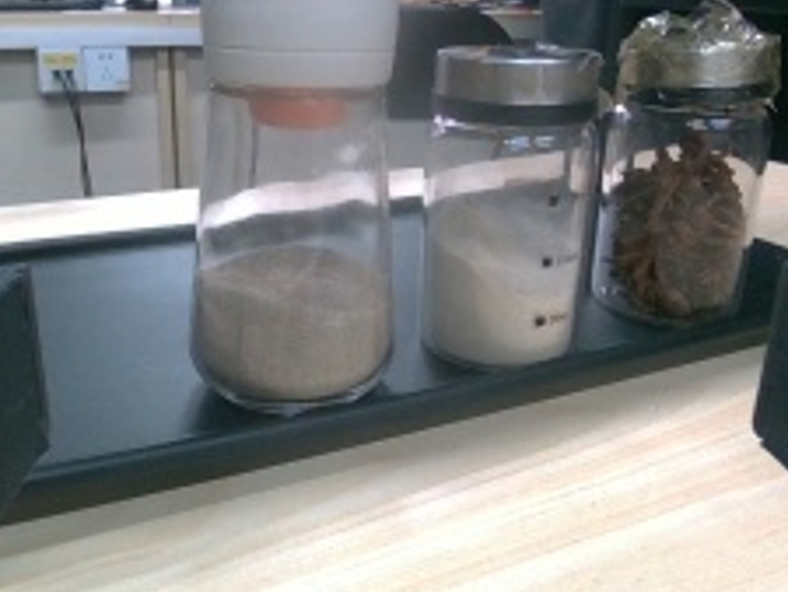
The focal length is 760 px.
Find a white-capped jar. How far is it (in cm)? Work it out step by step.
Position in the image: (292, 183)
Edge pixels: (204, 180), (386, 184)
Span in pixels = sqrt((386 - 204)**2 + (184 - 180)**2) = 182 px
True span ~ 5.7 cm
Distance from the camera = focal length * true span / span in pixels = 760 * 5.7 / 182 = 23.8 cm
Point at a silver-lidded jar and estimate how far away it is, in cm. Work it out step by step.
Position in the image: (506, 204)
Edge pixels: (424, 204), (592, 208)
Span in pixels = sqrt((592 - 424)**2 + (208 - 204)**2) = 168 px
True span ~ 6.2 cm
Distance from the camera = focal length * true span / span in pixels = 760 * 6.2 / 168 = 28.0 cm
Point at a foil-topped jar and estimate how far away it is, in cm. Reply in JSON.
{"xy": [684, 183], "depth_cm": 32.4}
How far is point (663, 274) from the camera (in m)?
0.333
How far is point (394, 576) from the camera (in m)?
0.195
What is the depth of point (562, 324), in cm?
28.7
